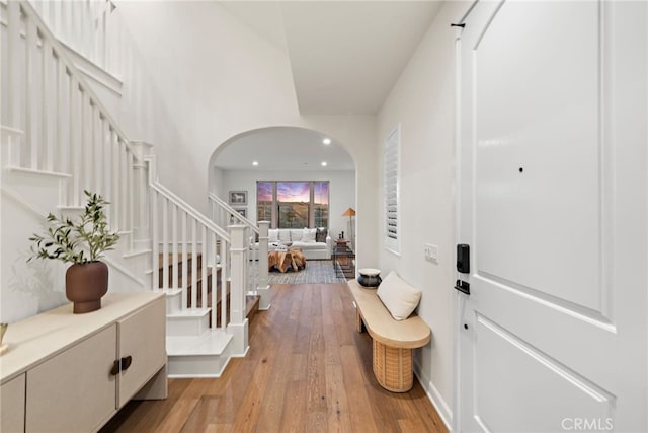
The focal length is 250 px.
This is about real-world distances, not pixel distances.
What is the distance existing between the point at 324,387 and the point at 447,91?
2167 millimetres

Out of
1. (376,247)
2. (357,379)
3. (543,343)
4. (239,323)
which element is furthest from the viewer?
(376,247)

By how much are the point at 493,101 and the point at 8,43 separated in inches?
97.2

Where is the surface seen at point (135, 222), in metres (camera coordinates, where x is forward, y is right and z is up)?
(2.28, -1.69, -0.05)

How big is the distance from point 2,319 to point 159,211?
1.83 metres

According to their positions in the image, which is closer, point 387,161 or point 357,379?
point 357,379

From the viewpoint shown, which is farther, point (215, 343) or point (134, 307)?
point (215, 343)

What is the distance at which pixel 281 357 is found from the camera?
2287 mm

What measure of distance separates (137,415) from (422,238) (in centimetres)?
222

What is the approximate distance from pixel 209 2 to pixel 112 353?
13.1 ft

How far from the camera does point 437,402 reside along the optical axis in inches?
65.0

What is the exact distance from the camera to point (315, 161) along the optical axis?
7270 mm

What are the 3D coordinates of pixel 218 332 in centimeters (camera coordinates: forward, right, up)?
(234, -97, -106)

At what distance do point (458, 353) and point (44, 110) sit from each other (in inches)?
109

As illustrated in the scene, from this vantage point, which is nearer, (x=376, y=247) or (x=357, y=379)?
(x=357, y=379)

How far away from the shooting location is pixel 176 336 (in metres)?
2.25

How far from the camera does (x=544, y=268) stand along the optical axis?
88cm

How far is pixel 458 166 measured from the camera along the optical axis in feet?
4.55

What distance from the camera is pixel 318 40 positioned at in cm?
188

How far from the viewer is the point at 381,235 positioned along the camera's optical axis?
310 centimetres

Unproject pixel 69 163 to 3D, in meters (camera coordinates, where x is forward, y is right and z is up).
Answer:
(1.64, -1.64, 0.34)

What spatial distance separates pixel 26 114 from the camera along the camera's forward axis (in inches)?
56.6

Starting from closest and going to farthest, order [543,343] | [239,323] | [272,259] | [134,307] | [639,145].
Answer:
[639,145]
[543,343]
[134,307]
[239,323]
[272,259]
